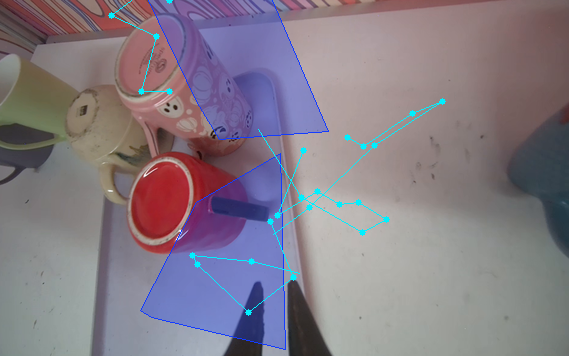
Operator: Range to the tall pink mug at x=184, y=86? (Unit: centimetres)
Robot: 15.1 cm
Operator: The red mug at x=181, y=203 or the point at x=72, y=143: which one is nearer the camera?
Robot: the red mug at x=181, y=203
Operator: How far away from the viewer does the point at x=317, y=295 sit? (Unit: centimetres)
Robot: 20.3 cm
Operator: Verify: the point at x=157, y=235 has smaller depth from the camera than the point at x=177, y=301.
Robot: yes
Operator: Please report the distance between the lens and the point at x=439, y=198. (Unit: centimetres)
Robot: 19.8 cm
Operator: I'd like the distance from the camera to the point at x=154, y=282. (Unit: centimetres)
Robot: 24.3 cm
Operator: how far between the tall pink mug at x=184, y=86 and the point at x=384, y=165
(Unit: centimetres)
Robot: 19.7 cm
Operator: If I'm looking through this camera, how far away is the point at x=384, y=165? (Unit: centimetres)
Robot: 21.4 cm
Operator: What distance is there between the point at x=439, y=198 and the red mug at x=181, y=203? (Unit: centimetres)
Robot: 23.0 cm
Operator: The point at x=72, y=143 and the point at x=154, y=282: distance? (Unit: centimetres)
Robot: 17.6 cm
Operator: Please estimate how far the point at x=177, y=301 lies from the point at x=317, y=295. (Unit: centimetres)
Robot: 16.1 cm
